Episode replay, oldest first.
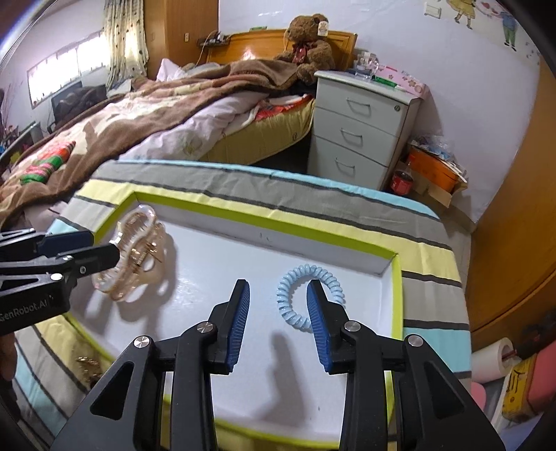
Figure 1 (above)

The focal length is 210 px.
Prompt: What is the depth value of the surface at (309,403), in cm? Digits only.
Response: 11.0

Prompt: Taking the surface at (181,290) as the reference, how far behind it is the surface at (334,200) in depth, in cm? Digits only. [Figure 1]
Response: 8.3

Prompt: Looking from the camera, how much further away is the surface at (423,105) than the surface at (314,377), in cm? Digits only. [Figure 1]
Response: 64.9

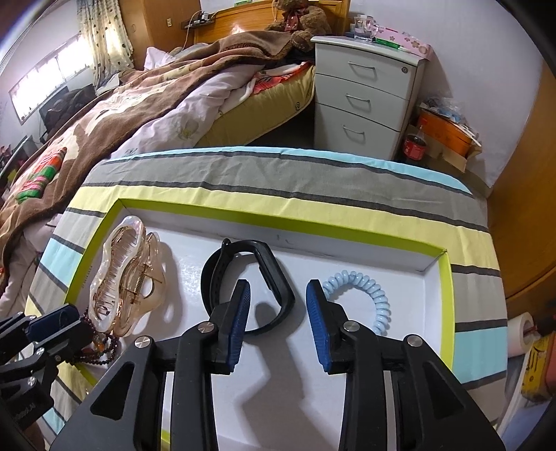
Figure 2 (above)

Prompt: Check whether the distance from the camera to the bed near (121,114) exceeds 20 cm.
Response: yes

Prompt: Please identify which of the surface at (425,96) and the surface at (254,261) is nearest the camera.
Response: surface at (254,261)

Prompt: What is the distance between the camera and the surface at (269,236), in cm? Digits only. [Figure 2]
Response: 14.8

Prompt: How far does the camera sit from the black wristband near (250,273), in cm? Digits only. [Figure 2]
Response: 14.6

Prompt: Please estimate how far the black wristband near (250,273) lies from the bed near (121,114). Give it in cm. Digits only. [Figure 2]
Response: 78.7

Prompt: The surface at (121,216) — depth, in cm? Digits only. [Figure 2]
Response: 16.6

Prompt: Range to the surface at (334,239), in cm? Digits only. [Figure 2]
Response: 13.4

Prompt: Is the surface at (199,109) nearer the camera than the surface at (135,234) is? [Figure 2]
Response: no

